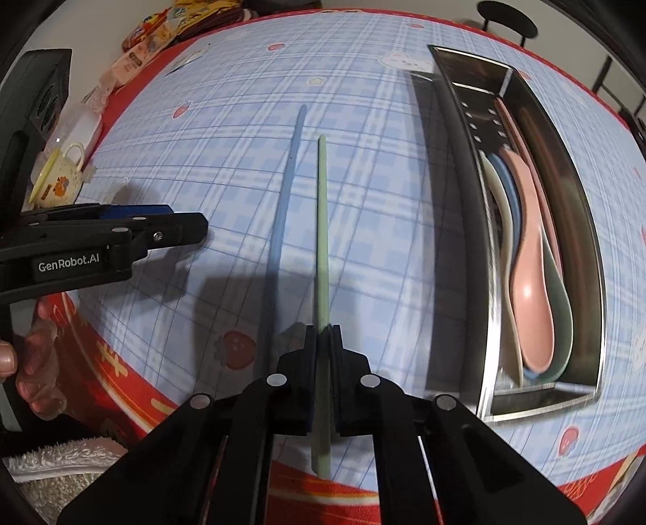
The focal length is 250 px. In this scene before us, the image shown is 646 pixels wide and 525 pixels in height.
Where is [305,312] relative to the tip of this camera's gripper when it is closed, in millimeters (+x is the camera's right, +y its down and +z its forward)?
(-10, -12, 9)

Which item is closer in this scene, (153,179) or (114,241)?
(114,241)

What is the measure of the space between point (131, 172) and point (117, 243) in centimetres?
23.4

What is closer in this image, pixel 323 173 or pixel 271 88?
pixel 323 173

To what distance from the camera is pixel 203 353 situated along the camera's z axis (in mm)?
141

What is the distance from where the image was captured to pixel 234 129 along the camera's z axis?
19.3 centimetres

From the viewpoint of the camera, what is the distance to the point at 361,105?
177mm

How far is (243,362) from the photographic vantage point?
13.6 centimetres

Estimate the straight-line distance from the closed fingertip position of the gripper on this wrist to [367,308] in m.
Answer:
0.03

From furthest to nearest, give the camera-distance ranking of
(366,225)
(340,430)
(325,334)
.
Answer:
1. (366,225)
2. (325,334)
3. (340,430)

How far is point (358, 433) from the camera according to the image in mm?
67

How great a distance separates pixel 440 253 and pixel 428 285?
21 millimetres

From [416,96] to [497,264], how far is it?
0.578 ft

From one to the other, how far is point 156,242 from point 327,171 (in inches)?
4.64

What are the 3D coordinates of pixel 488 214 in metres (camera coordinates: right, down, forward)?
(0.078, -0.025, 0.095)

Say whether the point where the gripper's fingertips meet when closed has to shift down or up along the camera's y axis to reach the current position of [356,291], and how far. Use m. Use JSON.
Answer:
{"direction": "up", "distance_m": 0.024}

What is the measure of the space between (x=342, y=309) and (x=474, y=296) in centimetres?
7.2

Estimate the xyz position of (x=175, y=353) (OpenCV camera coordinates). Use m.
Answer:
(-0.102, 0.059, 0.144)

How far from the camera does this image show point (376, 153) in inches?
6.30

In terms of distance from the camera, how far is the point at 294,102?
0.19 m

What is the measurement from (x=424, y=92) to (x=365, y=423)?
25.2 centimetres

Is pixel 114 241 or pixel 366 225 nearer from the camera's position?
pixel 114 241

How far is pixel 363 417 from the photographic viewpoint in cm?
6.7

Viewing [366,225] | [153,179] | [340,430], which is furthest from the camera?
[153,179]

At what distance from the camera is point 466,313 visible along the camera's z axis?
122mm

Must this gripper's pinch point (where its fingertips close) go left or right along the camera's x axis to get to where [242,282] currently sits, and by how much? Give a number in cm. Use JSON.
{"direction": "left", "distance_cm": 5.1}

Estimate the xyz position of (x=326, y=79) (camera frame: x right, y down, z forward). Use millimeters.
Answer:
(4, -189, 196)
